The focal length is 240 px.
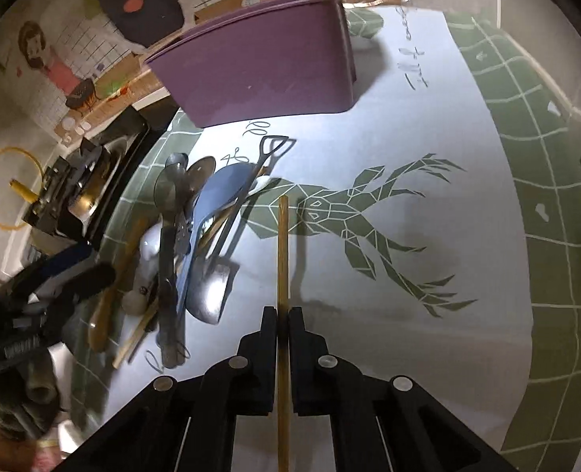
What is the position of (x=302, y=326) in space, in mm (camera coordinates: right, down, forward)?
(5, 38, 98)

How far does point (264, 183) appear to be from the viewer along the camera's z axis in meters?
0.182

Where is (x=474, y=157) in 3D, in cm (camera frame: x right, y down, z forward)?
(14.0, -6.2, 13.9)

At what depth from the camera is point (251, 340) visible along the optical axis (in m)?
0.089

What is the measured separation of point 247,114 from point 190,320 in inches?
7.60

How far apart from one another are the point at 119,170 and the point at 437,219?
0.356 m

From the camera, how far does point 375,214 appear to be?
0.145 meters

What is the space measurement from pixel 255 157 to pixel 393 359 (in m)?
0.180

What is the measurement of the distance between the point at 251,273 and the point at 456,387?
5.58 inches

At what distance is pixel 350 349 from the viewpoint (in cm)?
11.6

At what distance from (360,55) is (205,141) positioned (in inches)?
8.47

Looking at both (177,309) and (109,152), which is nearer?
(177,309)

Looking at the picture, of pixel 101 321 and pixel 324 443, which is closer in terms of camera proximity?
pixel 324 443

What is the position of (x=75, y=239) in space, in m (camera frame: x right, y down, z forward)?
(-0.260, -0.001, 0.210)

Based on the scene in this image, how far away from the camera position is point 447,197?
13.5 centimetres

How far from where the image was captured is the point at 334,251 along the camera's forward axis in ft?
0.469

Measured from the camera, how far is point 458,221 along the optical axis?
126mm

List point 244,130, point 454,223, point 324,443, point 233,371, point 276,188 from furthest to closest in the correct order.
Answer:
1. point 244,130
2. point 276,188
3. point 454,223
4. point 324,443
5. point 233,371

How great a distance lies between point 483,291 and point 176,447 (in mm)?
157

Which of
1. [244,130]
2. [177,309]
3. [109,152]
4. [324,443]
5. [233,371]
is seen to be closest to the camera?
[233,371]

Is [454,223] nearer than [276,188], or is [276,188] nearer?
[454,223]

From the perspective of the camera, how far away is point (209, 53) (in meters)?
0.153

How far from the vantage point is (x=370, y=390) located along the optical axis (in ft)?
0.208
